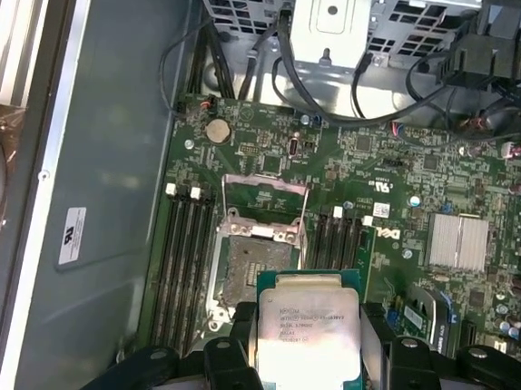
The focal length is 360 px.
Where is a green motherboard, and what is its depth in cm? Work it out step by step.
Location: (392, 201)
Endpoints: (156, 222), (518, 257)
Size in the image = sqrt((518 - 156)**2 + (257 - 222)**2) = 364 px
Real size ~ 30.2 cm
Depth = focal length * real size / size in the image = 360 * 30.2 / 364 = 29.9 cm
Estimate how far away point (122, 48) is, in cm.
20.5
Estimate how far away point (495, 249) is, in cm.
29.5
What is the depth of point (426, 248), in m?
0.294
